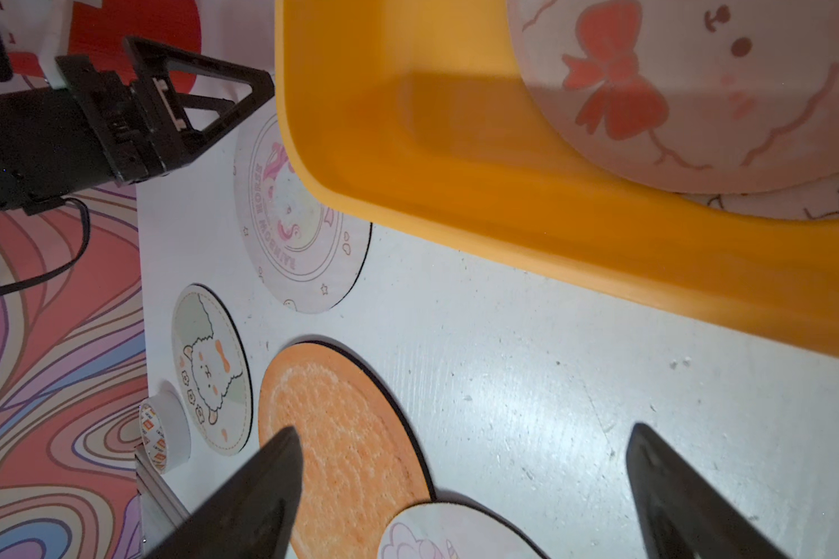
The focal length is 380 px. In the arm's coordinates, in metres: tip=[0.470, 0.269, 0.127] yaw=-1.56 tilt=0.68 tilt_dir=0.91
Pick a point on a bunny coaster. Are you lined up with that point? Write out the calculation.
Bunny coaster: pixel (764, 41)
Spot straight below the gripper: (594, 328)
Error right in the picture ≈ 0.062 m
Error up in the picture ≈ 0.112 m
Picture right, in the arm's axes = (cos(yaw), sin(yaw)) = (cos(-1.56), sin(-1.56)) = (0.011, -1.000)
Picture up, in the arm's axes = (-sin(yaw), cos(yaw)) = (1.000, 0.011)
Move = error right × picture right + error up × picture up = 0.062 × (0.011, -1.000) + 0.112 × (1.000, 0.011) = (0.113, -0.061) m
Goal = tip + move = (0.470, 0.269) + (0.113, -0.061) = (0.583, 0.208) m
Distance to move = √(0.113² + (-0.061)²) = 0.128 m
Lined up (within 0.02 m)? 0.128 ≥ 0.02, so no
